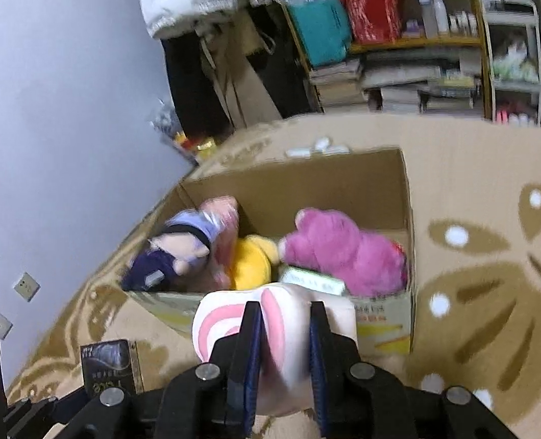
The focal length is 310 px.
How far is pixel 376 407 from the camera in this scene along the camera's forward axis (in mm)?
59

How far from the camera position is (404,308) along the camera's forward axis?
0.557 ft

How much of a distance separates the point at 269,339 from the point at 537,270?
28.2 cm

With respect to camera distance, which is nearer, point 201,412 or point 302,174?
point 201,412

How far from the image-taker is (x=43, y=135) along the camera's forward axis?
3.035 ft

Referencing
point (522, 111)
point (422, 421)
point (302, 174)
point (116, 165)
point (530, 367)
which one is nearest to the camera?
point (422, 421)

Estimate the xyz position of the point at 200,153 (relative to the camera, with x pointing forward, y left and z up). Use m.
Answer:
(1.319, 0.301, 0.285)

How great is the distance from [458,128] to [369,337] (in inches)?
15.74

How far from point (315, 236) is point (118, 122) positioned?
1186mm

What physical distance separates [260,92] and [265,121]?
0.13 meters

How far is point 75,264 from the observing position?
1.10 m

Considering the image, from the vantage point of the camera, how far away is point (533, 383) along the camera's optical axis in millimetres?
159

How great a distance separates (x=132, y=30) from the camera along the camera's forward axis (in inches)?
43.04

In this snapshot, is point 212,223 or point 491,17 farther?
point 491,17

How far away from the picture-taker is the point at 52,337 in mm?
418

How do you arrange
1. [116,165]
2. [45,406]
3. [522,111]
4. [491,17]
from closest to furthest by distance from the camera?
1. [45,406]
2. [491,17]
3. [522,111]
4. [116,165]

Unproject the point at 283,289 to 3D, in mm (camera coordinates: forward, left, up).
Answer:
(114, -5, -26)

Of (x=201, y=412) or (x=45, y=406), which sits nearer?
(x=201, y=412)

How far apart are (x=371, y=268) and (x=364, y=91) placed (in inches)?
40.64

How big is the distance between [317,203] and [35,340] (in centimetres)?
129.6

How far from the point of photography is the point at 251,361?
81 mm

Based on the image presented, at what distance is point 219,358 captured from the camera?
0.278ft

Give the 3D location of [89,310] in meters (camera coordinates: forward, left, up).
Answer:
(0.434, 0.295, -0.144)
